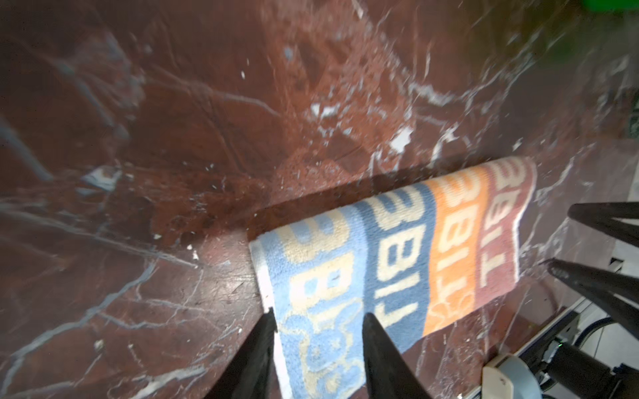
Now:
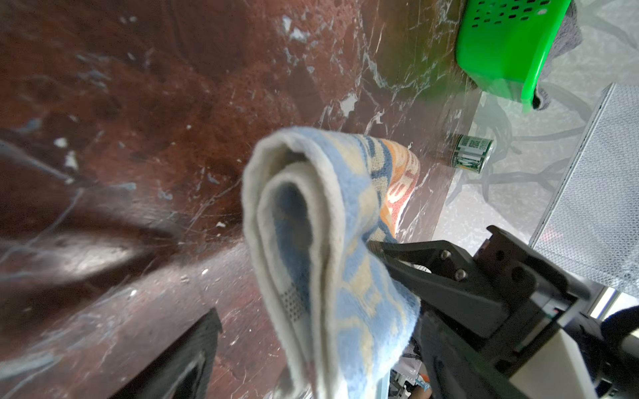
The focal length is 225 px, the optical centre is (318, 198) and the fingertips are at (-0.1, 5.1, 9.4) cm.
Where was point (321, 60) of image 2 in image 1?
[358, 118]
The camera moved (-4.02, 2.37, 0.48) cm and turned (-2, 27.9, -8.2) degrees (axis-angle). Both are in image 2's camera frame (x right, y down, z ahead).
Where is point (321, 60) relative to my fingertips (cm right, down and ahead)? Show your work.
Match in image 1: (358, 118)
Lens distortion: small
Without the rotation = (358, 118) rotated by (2, -27.9, 8.2) degrees = (258, 106)
Shift in x = 258 - 321 = -63 px
Pixels from centre = 258 - 318 = -60 px
Depth = (focal length * move right - pixels from centre * move ahead) / shift = (225 * (-4.02) - (-60) * 0.48) / (-63) = (-904.5 - (-28.8)) / (-63) = -875.7 / (-63) = 13.9 cm
Right of the camera ~ 0.2 cm
Down from the camera ~ -8.0 cm
From the fingertips = (right, down, depth) - fingertips = (0.2, -8.0, 13.9) - (-0.1, 5.1, 9.4) = (0.3, -13.1, 4.5) cm
Between the fingers? no
